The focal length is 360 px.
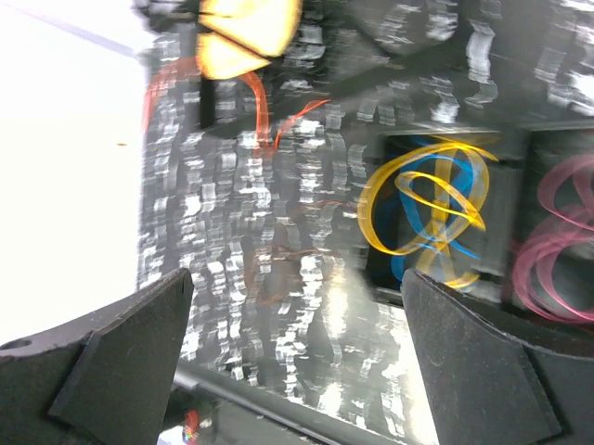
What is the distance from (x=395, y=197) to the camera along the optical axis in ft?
1.27

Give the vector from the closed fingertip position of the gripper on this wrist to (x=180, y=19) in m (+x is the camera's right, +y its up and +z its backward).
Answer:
(-0.098, 0.191, -0.149)

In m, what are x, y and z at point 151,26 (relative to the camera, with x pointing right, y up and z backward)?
(-0.130, 0.174, -0.313)

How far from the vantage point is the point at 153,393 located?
108 mm

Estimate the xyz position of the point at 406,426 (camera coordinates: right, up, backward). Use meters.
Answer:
(0.116, -0.220, -0.395)

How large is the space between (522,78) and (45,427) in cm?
41.5

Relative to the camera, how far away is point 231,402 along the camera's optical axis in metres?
0.59

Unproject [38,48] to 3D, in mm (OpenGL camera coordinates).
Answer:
(-552, 375, -757)

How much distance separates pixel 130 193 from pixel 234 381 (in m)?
0.55

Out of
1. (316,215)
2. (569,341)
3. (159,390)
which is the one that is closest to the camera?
(569,341)

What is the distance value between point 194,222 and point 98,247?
319mm

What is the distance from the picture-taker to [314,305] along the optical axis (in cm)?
49.0

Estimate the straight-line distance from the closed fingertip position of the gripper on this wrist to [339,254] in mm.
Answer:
323

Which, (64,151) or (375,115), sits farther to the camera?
(64,151)

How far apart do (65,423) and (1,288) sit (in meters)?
0.85

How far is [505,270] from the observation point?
27.5 centimetres

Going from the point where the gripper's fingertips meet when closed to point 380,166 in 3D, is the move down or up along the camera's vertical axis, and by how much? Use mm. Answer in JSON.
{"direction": "up", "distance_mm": 77}

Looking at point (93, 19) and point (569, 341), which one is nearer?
point (569, 341)

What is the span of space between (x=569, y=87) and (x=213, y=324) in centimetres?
58.3

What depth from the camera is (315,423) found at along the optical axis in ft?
1.58

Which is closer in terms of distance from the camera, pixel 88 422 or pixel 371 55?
pixel 88 422

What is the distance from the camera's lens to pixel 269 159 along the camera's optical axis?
0.56m

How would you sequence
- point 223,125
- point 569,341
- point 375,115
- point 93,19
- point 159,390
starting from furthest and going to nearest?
point 93,19, point 223,125, point 375,115, point 159,390, point 569,341

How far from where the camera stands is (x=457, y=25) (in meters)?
0.33

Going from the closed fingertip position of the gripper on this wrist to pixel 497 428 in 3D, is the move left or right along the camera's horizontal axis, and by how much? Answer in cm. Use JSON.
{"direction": "right", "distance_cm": 4.4}

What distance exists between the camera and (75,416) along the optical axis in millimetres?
71

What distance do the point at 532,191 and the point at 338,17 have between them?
1.124 ft
